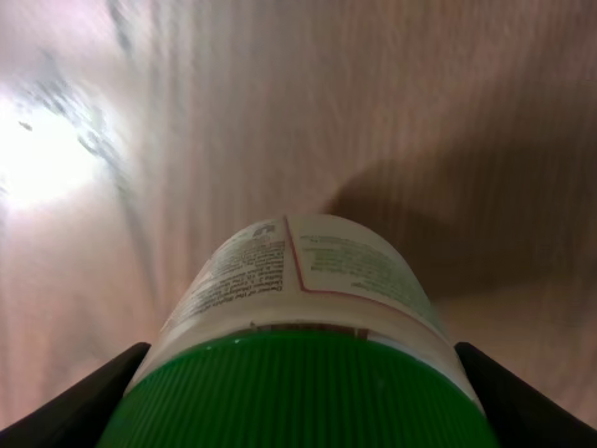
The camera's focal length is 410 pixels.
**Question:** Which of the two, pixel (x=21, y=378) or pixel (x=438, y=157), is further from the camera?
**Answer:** pixel (x=21, y=378)

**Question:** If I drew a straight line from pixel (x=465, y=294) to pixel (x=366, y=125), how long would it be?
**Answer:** about 3.4 in

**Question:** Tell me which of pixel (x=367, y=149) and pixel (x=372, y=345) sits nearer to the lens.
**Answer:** pixel (x=372, y=345)

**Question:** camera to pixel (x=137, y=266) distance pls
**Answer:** about 6.8 in

